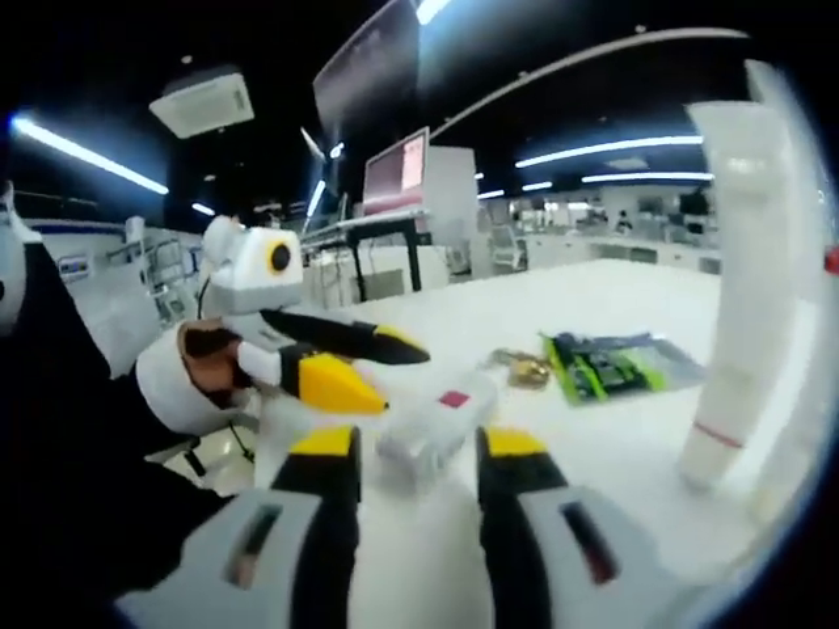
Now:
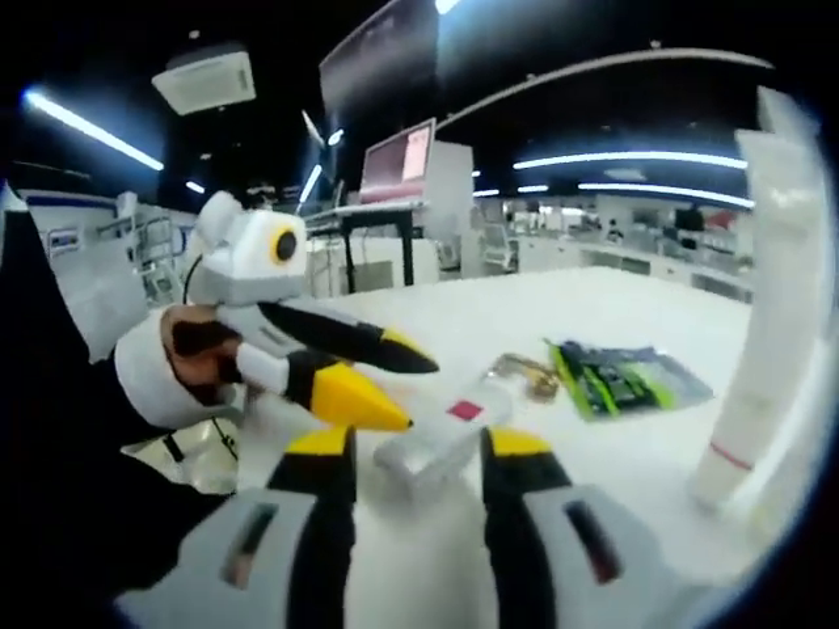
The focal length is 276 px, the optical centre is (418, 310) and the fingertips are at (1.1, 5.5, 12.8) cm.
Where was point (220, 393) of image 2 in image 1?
[234, 398]
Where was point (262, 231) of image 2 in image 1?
[258, 245]
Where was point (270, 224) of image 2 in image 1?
[265, 239]
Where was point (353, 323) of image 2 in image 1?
[349, 322]
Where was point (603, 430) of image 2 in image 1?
[590, 414]
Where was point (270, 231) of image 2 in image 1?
[265, 245]
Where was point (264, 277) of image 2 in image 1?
[263, 286]
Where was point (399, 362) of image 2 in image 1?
[392, 354]
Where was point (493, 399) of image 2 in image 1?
[480, 387]
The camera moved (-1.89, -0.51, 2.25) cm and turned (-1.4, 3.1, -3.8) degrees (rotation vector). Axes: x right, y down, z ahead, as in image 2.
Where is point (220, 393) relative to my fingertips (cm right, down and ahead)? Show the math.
In image 1: (234, 398)
Lens distortion: too large to triangulate
Depth by eye ≈ 17.5 cm
Right of the camera ≈ -16.1 cm
Down from the camera ≈ 6.8 cm
Offset = (right, down, depth) - fingertips = (-16.1, 6.8, 17.5) - (1.1, 5.5, 12.8) = (-17.2, 1.3, 4.7) cm
Is that point where the fingertips would close? no
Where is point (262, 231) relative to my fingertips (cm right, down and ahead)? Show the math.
In image 1: (258, 245)
Lens distortion: too large to triangulate
Depth by eye ≈ 16.3 cm
Right of the camera ≈ -10.7 cm
Down from the camera ≈ -5.5 cm
Offset = (right, down, depth) - fingertips = (-10.7, -5.5, 16.3) - (1.1, 5.5, 12.8) = (-11.8, -11.0, 3.5) cm
Is that point where the fingertips would close? no
